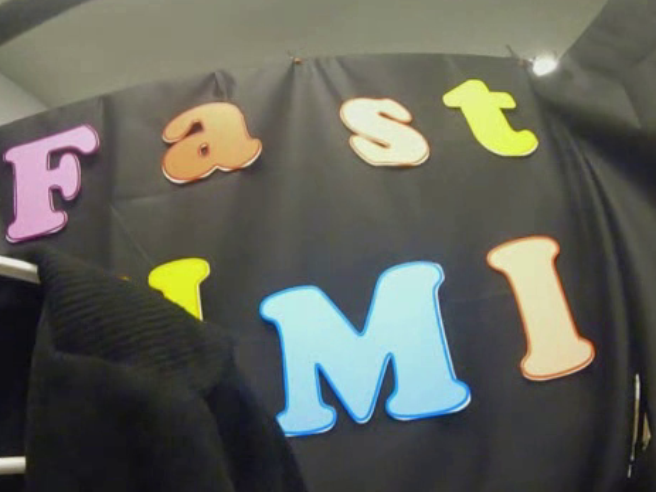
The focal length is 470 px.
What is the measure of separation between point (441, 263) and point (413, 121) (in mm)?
431

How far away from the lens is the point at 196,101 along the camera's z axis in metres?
1.17

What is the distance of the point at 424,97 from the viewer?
44.87 inches

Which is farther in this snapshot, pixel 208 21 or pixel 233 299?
pixel 208 21

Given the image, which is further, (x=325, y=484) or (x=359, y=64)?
(x=359, y=64)

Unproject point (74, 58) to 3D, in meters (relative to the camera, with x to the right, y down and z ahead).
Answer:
(-1.338, -1.384, 2.243)

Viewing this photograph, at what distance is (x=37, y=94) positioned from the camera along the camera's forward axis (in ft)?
7.96

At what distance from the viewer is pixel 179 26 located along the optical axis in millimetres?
2263

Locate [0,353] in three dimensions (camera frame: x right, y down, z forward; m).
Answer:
(-0.121, 0.043, 0.133)

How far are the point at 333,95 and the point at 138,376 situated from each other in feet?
3.75

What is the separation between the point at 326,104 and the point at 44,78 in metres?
2.19

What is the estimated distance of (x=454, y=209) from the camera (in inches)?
37.54

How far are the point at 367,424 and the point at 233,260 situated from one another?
0.44 m

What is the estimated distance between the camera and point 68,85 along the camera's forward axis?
8.032 ft

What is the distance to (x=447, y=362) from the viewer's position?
0.79m

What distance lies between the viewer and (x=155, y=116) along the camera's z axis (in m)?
1.13

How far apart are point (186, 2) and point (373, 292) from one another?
2.17m

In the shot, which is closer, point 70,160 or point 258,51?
point 70,160

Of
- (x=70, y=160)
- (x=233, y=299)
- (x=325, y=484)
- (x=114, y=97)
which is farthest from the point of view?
(x=114, y=97)

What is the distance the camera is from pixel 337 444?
71.6 cm

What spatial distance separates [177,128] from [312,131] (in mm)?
344

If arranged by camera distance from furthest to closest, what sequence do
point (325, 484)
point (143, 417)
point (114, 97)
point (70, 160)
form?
1. point (114, 97)
2. point (70, 160)
3. point (325, 484)
4. point (143, 417)

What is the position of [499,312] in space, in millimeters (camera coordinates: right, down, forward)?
(342, 120, 838)
